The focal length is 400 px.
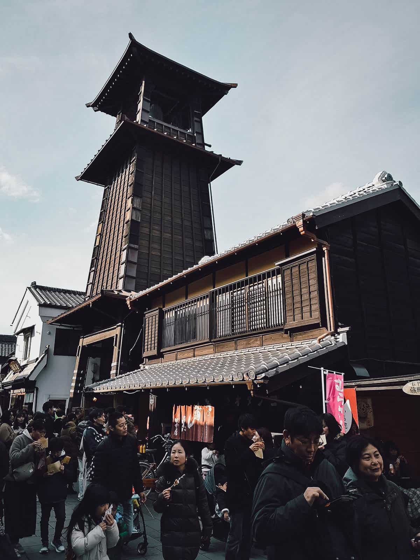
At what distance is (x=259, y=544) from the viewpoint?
2.72 meters

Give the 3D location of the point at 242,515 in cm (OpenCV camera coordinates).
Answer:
(39, 285, 487)

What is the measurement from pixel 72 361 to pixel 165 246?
9.63 m

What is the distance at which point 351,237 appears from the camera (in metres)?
11.2

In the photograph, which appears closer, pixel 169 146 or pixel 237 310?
pixel 237 310

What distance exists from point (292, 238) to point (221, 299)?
3.16 metres

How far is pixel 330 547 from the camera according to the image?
8.46 ft

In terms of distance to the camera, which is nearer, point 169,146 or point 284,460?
point 284,460

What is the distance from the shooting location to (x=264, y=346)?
11.0 meters

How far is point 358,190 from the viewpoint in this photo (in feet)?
38.7

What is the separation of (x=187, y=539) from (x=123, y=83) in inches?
1075

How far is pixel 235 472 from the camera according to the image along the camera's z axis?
4.92m

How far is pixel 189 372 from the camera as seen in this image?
36.1 feet

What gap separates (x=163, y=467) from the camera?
15.9 feet

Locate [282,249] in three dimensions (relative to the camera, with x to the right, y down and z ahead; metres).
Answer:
(2.05, -0.85, 11.29)

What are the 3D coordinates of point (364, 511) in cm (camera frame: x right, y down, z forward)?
(120, 179, 311)

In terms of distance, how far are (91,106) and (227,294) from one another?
22.2 m

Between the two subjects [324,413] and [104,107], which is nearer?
[324,413]

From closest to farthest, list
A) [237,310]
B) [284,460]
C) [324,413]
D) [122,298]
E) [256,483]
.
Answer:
[284,460] < [256,483] < [324,413] < [237,310] < [122,298]

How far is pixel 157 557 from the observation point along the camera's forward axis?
6.27 meters

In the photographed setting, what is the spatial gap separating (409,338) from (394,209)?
411 cm

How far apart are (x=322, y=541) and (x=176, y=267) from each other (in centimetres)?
2067

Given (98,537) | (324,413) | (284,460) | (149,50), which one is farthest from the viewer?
(149,50)
